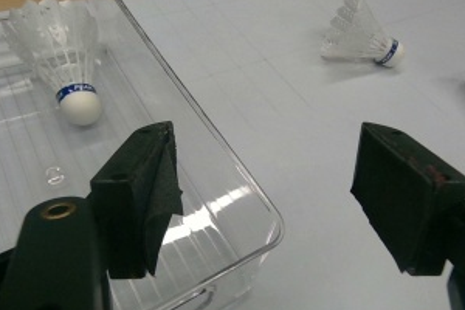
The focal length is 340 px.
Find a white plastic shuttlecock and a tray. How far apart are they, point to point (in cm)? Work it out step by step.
White plastic shuttlecock: at (50, 27), depth ≈ 22.4 cm
Tray: at (8, 158), depth ≈ 22.2 cm
Difference in the image plane ≈ 9.2 cm
Depth difference = 22.4 − 22.2 = 0.2 cm
Straight-line distance = √(difference in the image plane² + depth difference²) = √(9.2² + 0.2²) = 9.2 cm
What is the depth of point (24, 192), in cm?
20.9
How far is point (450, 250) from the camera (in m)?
0.080
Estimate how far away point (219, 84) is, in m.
0.297
